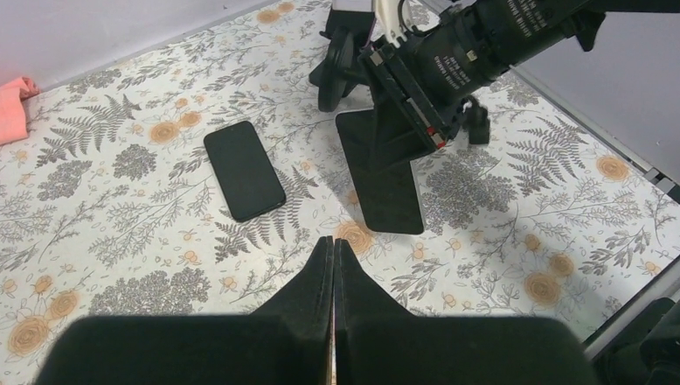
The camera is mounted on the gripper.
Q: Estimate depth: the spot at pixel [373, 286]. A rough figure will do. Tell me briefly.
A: In this image, the depth of the spot at pixel [373, 286] is roughly 10 cm.
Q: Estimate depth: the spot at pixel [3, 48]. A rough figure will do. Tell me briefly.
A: In this image, the depth of the spot at pixel [3, 48] is roughly 54 cm.
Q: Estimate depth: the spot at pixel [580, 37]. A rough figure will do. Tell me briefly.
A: In this image, the depth of the spot at pixel [580, 37] is roughly 24 cm.
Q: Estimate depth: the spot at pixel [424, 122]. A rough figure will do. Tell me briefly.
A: In this image, the depth of the spot at pixel [424, 122] is roughly 31 cm.
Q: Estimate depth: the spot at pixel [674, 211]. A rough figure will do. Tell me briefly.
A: In this image, the depth of the spot at pixel [674, 211] is roughly 47 cm.
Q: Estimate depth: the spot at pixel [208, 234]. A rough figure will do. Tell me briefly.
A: In this image, the depth of the spot at pixel [208, 234] is roughly 46 cm.
